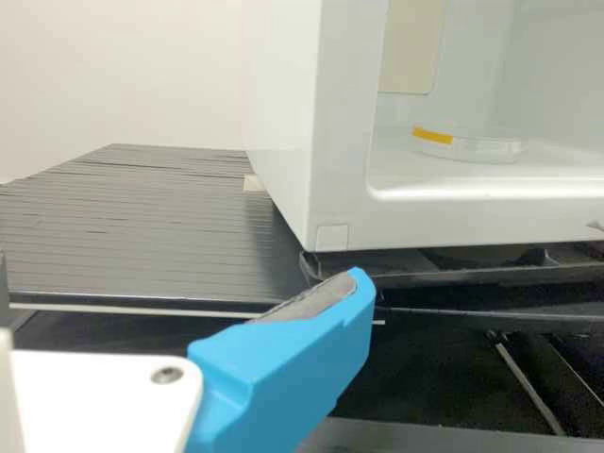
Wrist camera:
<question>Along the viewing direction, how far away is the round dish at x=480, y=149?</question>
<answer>around 31.8 cm</answer>
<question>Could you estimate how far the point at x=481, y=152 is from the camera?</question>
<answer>around 31.9 cm</answer>
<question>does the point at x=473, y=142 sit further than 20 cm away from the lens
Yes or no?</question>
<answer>yes</answer>
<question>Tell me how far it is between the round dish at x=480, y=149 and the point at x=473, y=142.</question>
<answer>around 0.9 cm</answer>
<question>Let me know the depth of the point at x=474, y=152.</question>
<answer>around 31.8 cm</answer>
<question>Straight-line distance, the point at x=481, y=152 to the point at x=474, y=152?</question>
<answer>around 0.6 cm</answer>
